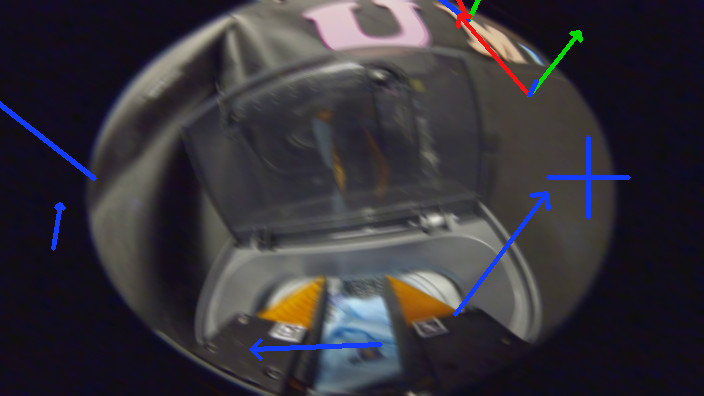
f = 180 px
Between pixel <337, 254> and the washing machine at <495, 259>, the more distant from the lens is pixel <337, 254>.
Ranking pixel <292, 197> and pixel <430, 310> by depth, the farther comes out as pixel <292, 197>.
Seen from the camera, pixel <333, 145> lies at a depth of 0.167 meters.
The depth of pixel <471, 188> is 0.171 meters.
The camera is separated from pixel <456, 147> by 0.156 meters.
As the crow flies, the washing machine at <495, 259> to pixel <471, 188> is 0.094 meters.
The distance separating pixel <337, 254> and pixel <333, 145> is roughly 0.137 meters.
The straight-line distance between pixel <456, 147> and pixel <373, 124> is 0.088 meters.
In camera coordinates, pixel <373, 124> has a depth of 0.153 meters.
